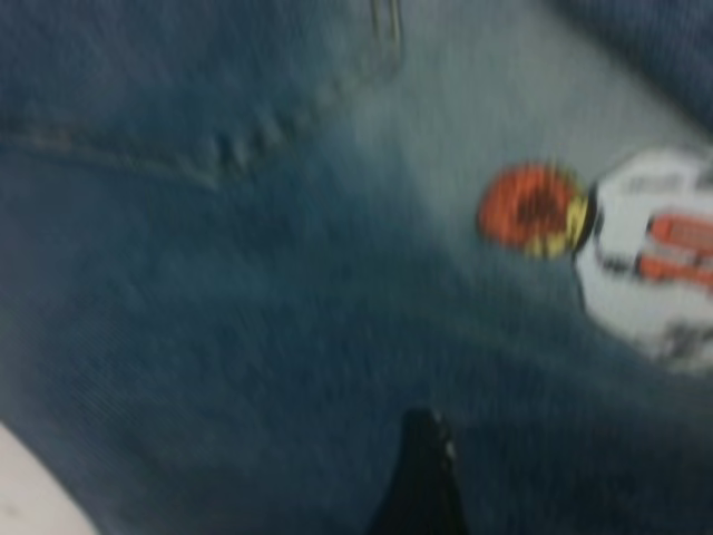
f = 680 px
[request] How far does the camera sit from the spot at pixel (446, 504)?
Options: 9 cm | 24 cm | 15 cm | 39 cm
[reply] 9 cm
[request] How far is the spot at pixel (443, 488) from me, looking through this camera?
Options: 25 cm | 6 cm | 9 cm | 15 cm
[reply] 9 cm
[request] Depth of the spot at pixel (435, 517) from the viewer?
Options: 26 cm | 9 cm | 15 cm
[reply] 9 cm
